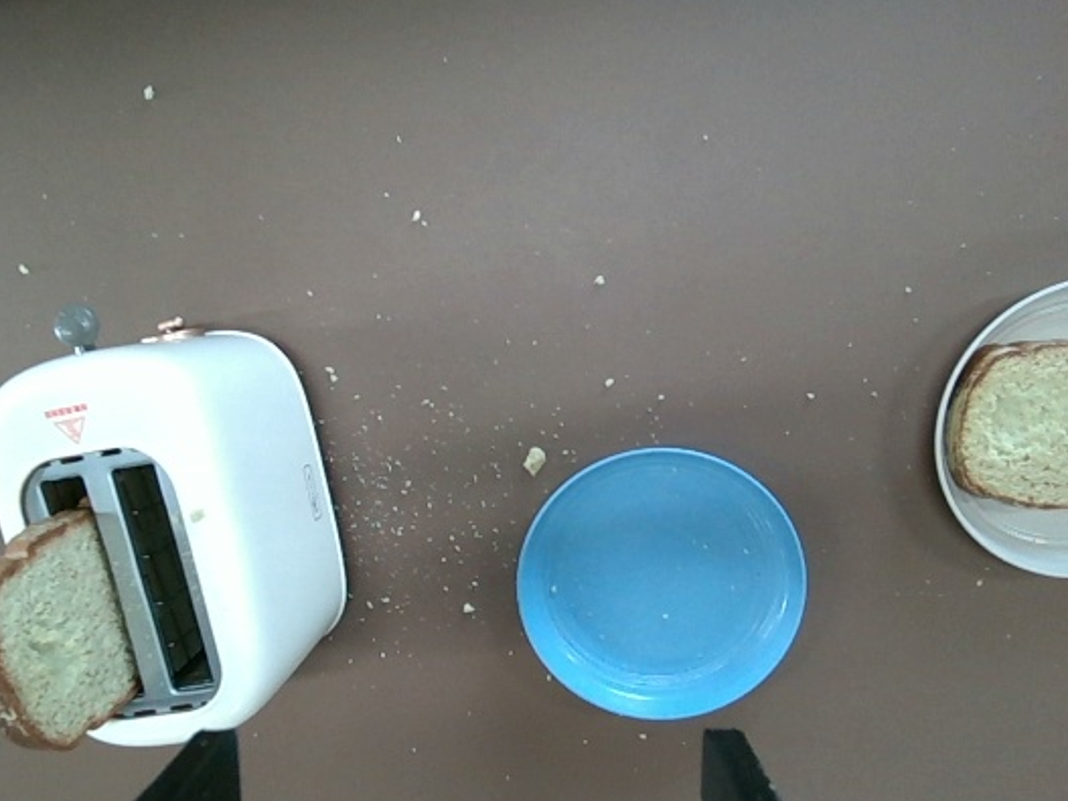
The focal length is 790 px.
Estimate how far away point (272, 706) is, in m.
0.61
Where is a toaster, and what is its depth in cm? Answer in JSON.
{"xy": [181, 428], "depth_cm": 40.4}
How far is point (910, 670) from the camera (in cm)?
56.2
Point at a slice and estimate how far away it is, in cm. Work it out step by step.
Pixel: (41, 623)
Opposite edges: (14, 538), (73, 745)
Size in pixels = √((73 − 14)² + (745 − 538)²) = 215 px
Actual size ≈ 10.8 cm
Distance from the camera = focal length × actual size / size in pixels = 790 × 10.8 / 215 = 39.7 cm
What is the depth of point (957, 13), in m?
0.48
